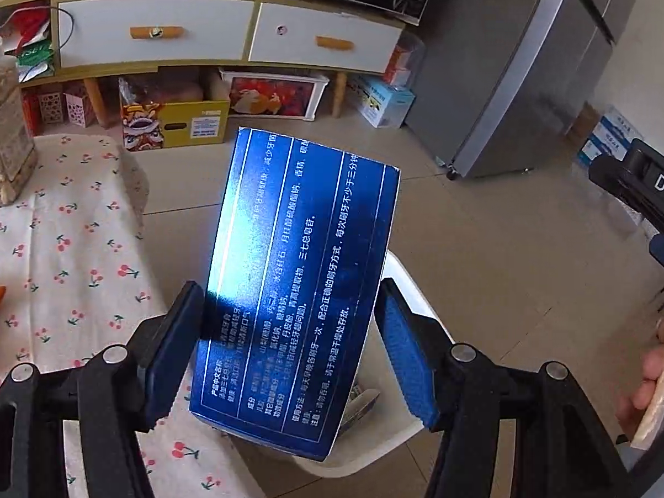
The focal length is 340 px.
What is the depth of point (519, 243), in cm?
94.2
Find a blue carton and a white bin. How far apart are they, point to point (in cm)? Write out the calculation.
Blue carton: at (297, 296), depth ≈ 10.5 cm
White bin: at (399, 434), depth ≈ 25.3 cm
Difference across the image ≈ 21.3 cm
Depth difference = 25.3 − 10.5 = 14.8 cm
Total distance = √(difference across the image² + depth difference²) = √(21.3² + 14.8²) = 25.9 cm
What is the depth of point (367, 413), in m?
0.463
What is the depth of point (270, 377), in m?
0.102
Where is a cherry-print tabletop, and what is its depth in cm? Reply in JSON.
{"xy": [65, 224], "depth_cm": 26.2}
